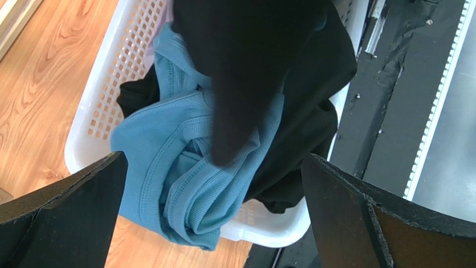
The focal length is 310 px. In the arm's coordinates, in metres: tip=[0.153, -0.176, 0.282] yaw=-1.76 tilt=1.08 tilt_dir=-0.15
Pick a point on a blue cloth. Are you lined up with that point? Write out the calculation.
Blue cloth: pixel (184, 195)
Spot straight below the gripper: (224, 173)
Gap right in the image ≈ -0.035 m
Gap up in the image ≈ -0.019 m
Image right, in the arm's axes = (cos(yaw), sin(yaw)) = (cos(-1.76), sin(-1.76)) = (-0.188, -0.982)
Image up, in the arm's axes = (-sin(yaw), cos(yaw)) = (0.982, -0.188)
Move = gap right × image right + gap up × image up = -0.035 × (-0.188, -0.982) + (-0.019) × (0.982, -0.188) = (-0.012, 0.038) m
Goal = tip + move = (0.153, -0.176) + (-0.012, 0.038) = (0.141, -0.138) m
Distance to move = √((-0.012)² + 0.038²) = 0.040 m
Lined up (within 0.02 m)? 0.040 ≥ 0.02, so no
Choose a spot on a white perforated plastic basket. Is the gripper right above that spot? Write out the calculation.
White perforated plastic basket: pixel (261, 227)
Spot straight below the gripper: (224, 173)
Gap right in the image ≈ 0.035 m
Gap up in the image ≈ -0.050 m
Image right, in the arm's axes = (cos(yaw), sin(yaw)) = (cos(-1.76), sin(-1.76)) = (-0.188, -0.982)
Image up, in the arm's axes = (-sin(yaw), cos(yaw)) = (0.982, -0.188)
Move = gap right × image right + gap up × image up = 0.035 × (-0.188, -0.982) + (-0.050) × (0.982, -0.188) = (-0.056, -0.025) m
Goal = tip + move = (0.153, -0.176) + (-0.056, -0.025) = (0.097, -0.201) m
Distance to move = √((-0.056)² + (-0.025)²) = 0.061 m
Lined up (within 0.02 m)? 0.061 ≥ 0.02, so no
